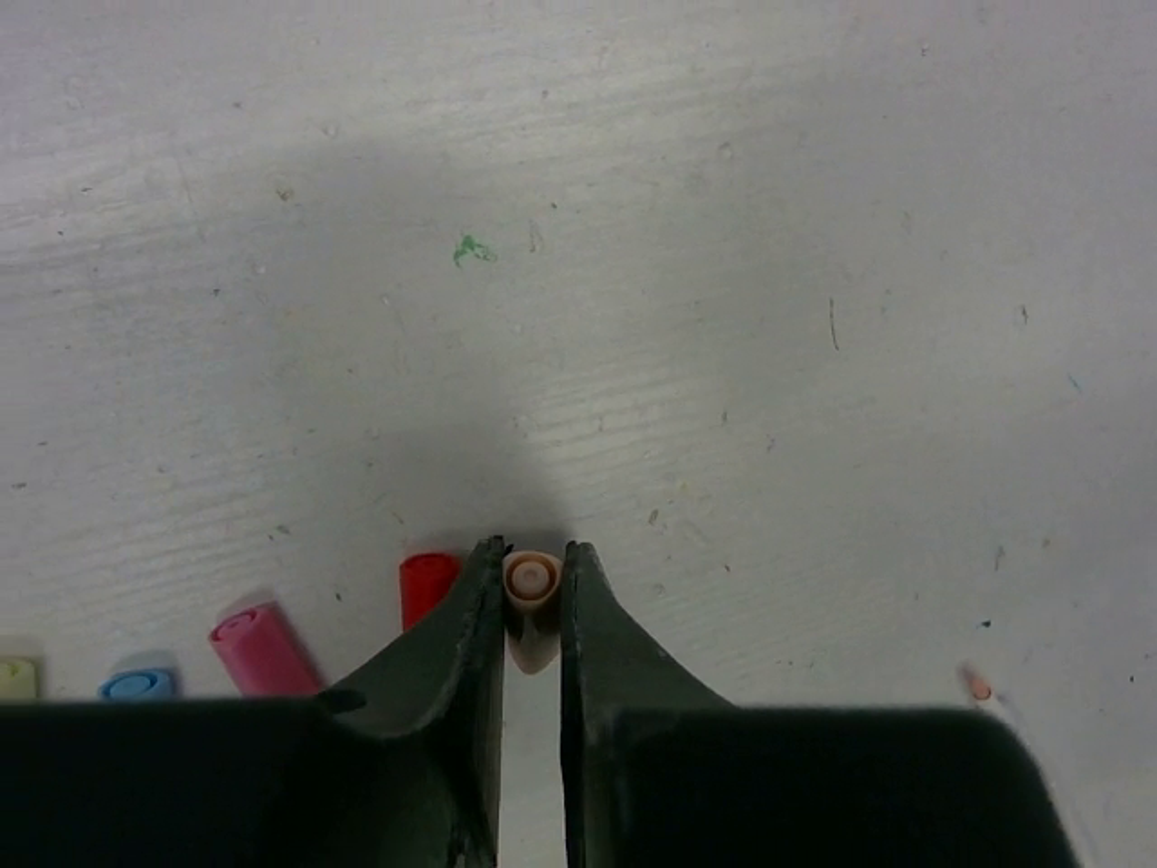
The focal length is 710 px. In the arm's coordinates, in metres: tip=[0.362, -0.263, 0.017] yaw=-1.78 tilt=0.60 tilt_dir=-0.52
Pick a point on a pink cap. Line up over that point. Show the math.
Pink cap: pixel (255, 642)
Where the gripper would land: (546, 544)
Error right in the image ≈ -0.060 m
Error up in the image ≈ -0.015 m
Image right, in the arm's axes = (cos(yaw), sin(yaw)) = (cos(-1.78), sin(-1.78)) = (-0.208, -0.978)
Image up, in the arm's axes = (-sin(yaw), cos(yaw)) = (0.978, -0.208)
Move = error right · image right + error up · image up = -0.060 · (-0.208, -0.978) + (-0.015) · (0.978, -0.208) = (-0.002, 0.062) m
Target = tip + move = (0.362, -0.263) + (-0.002, 0.062) = (0.360, -0.201) m
Distance to move = √((-0.002)² + 0.062²) = 0.062 m
Lined up before the move (within 0.02 m)? 0.062 ≥ 0.02, so no
